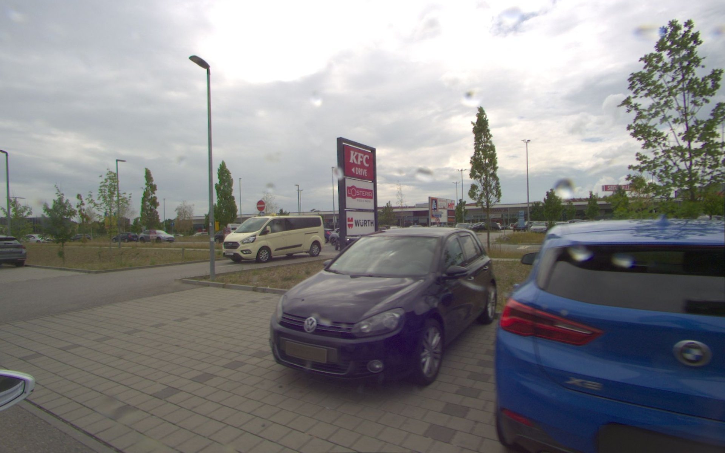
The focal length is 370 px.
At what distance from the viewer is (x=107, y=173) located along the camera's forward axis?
22785 millimetres

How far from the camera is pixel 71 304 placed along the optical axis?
756 centimetres

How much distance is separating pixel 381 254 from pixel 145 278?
29.8ft

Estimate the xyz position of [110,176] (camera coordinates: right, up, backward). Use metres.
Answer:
(-15.59, 3.37, -22.92)

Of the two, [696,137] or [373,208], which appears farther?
[373,208]

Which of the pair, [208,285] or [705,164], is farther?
[208,285]

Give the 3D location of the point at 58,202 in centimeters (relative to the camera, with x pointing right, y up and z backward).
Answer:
(-2177, 211, -2650)

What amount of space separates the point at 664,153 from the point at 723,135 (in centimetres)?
119

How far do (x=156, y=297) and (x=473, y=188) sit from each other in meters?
14.7

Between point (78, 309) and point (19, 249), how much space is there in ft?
46.0

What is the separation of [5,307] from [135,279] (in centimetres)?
383

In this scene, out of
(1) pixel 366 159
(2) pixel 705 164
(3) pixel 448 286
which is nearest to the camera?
(3) pixel 448 286

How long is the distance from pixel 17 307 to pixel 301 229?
11015 mm

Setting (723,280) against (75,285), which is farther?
(75,285)

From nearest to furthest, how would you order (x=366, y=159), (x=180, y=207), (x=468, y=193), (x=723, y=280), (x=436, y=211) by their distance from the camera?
(x=723, y=280) → (x=366, y=159) → (x=468, y=193) → (x=436, y=211) → (x=180, y=207)

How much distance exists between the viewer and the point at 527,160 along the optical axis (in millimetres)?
42287

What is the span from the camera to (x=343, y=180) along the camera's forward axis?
13.2m

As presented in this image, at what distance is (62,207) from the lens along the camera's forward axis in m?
26.1

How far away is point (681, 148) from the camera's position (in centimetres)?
881

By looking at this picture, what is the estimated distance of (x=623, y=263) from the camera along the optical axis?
6.35 feet

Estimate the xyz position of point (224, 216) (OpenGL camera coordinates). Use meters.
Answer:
(-11.07, 1.29, -29.70)

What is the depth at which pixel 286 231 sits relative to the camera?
16.8 metres

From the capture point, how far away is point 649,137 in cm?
825
